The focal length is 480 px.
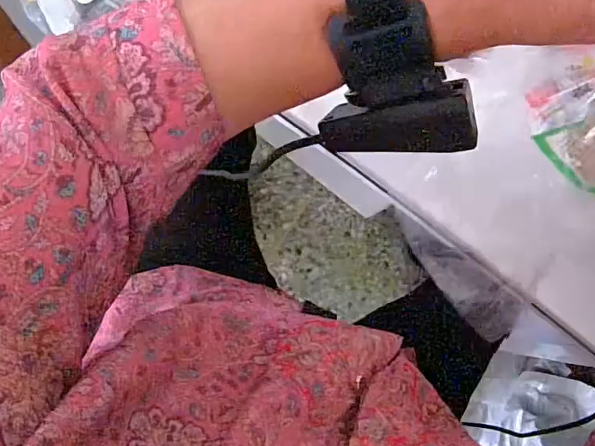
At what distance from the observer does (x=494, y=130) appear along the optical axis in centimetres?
27.3

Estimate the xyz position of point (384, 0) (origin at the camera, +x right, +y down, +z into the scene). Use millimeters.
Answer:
(30, -79, 155)

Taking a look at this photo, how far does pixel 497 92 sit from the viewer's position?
27.5cm

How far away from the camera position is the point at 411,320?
555 millimetres

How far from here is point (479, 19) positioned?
15.0 cm

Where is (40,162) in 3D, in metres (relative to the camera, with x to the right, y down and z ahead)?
(-0.092, -0.021, 0.154)

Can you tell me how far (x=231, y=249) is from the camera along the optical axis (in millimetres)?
562

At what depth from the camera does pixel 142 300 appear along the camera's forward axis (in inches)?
16.06

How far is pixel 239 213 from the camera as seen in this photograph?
566 mm

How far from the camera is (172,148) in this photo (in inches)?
7.49

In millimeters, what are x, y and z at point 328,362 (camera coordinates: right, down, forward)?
(19, 88, 295)

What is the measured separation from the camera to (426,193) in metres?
0.290
